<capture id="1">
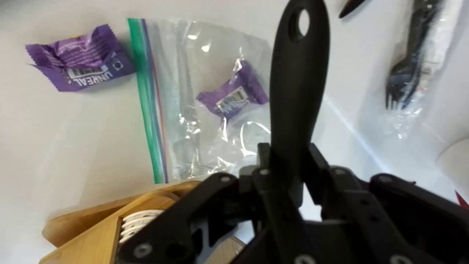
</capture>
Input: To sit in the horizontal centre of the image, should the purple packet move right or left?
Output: right
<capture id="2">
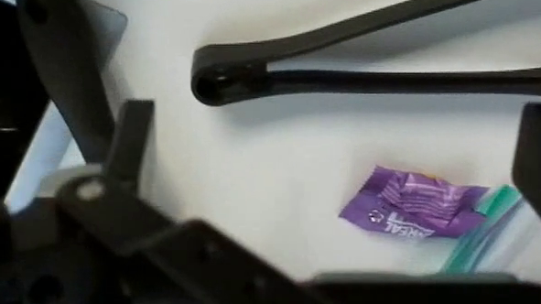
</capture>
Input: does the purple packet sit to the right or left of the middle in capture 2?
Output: right
